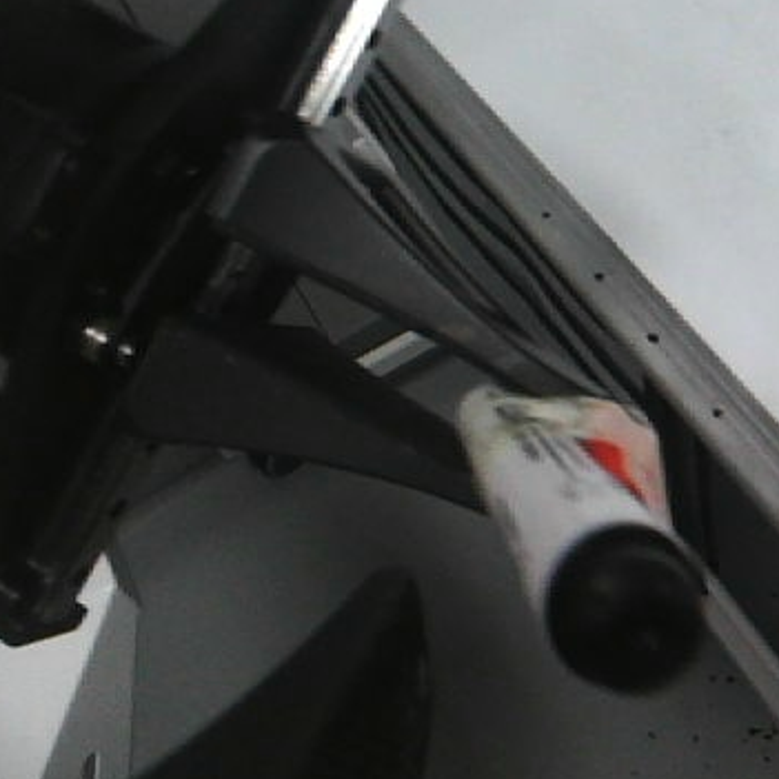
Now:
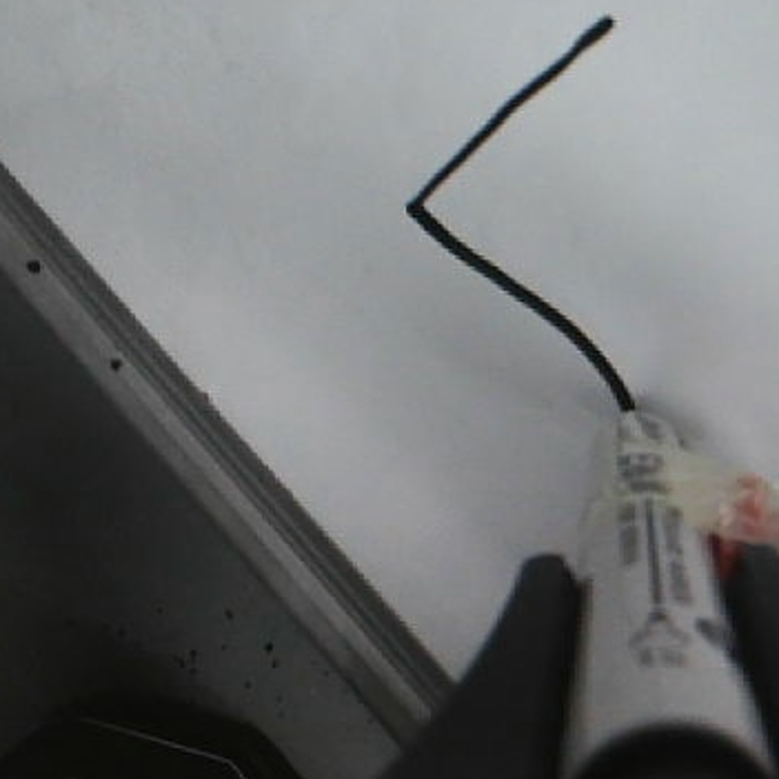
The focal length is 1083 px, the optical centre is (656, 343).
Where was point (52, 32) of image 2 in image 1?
[688, 155]
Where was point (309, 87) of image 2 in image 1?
out of view
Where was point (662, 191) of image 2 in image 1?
out of view
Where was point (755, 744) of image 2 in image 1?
on the gripper
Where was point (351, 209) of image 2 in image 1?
out of view
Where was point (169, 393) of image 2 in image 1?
[752, 434]
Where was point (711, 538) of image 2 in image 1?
moved
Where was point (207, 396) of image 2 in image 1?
out of view
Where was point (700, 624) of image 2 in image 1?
moved
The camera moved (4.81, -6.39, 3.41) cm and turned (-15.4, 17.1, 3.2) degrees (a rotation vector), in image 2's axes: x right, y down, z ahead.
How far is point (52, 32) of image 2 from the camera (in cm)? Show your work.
Match in image 1: (688, 155)
Lens distortion: small
Without the rotation = (688, 155) rotated by (15.4, -17.1, -3.2) degrees = (322, -177)
Parallax in x = 322 - 52 = 270 px
Pixels from centre = 322 - 656 = -334 px
Depth = (focal length · move right - pixels from centre · move ahead) / parallax = (1083 · 4.81 - (-334) · 3.41) / 270 = (5209.23 - (-1138.94)) / 270 = 6348.17 / 270 = 23.5 cm
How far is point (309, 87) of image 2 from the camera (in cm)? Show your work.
Match in image 1: out of view, so can't triangulate
Depth by eye ≈ 21.6 cm
